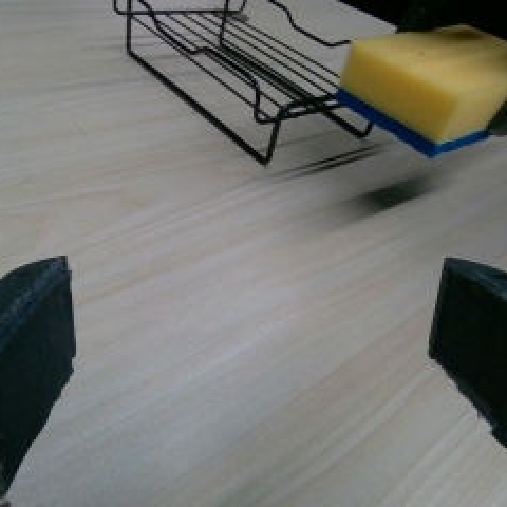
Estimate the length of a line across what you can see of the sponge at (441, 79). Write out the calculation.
True span ≈ 7.2 cm
Endpoints: (374, 38), (494, 113)
Span in pixels = √((494 - 374)² + (113 - 38)²) = 142 px
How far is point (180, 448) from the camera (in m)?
0.167
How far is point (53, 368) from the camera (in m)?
0.089
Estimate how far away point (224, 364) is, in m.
0.196
